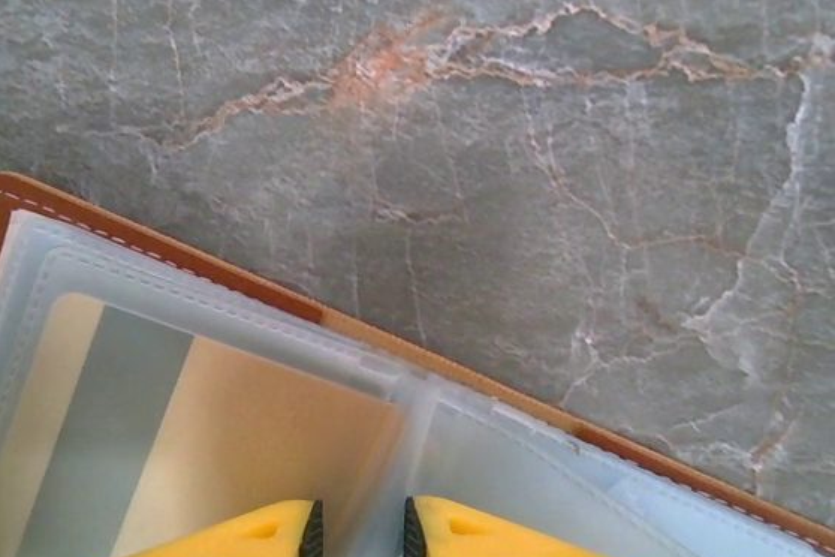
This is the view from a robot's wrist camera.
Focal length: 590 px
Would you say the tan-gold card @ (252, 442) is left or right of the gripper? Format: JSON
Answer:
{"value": "left"}
